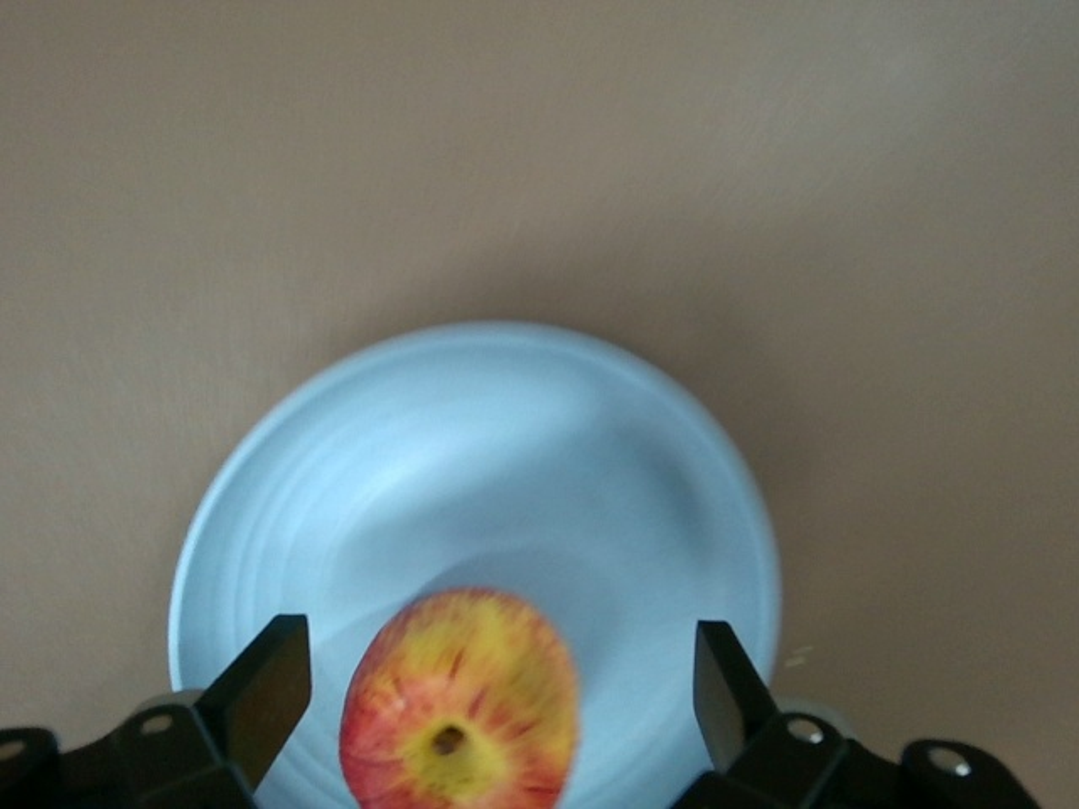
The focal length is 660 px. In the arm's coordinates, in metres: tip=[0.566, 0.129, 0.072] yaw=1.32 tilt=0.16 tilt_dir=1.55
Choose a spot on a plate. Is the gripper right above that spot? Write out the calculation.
Plate: pixel (471, 455)
Where the gripper would land: (494, 616)
Gap right in the picture: about -0.004 m
Gap up in the picture: about 0.043 m
Picture right, in the arm's axes = (cos(yaw), sin(yaw)) = (cos(1.32), sin(1.32)) = (0.248, 0.969)
Picture up, in the arm's axes = (-sin(yaw), cos(yaw)) = (-0.969, 0.248)
Move = gap right * picture right + gap up * picture up = -0.004 * (0.248, 0.969) + 0.043 * (-0.969, 0.248) = (-0.043, 0.007) m
Goal = tip + move = (0.566, 0.129) + (-0.043, 0.007) = (0.523, 0.136) m
Length of the move = sqrt((-0.043)^2 + 0.007^2) = 0.044 m
Lined up (within 0.02 m)? 0.044 >= 0.02, so no
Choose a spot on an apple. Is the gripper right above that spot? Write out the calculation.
Apple: pixel (457, 698)
Where the gripper would land: (494, 616)
Gap right in the picture: about -0.011 m
Gap up in the picture: about -0.017 m
Picture right, in the arm's axes = (cos(yaw), sin(yaw)) = (cos(1.32), sin(1.32)) = (0.248, 0.969)
Picture up, in the arm's axes = (-sin(yaw), cos(yaw)) = (-0.969, 0.248)
Move = gap right * picture right + gap up * picture up = -0.011 * (0.248, 0.969) + (-0.017) * (-0.969, 0.248) = (0.014, -0.015) m
Goal = tip + move = (0.566, 0.129) + (0.014, -0.015) = (0.580, 0.114) m
Length of the move = sqrt(0.014^2 + (-0.015)^2) = 0.021 m
Lined up (within 0.02 m)? 0.021 >= 0.02, so no
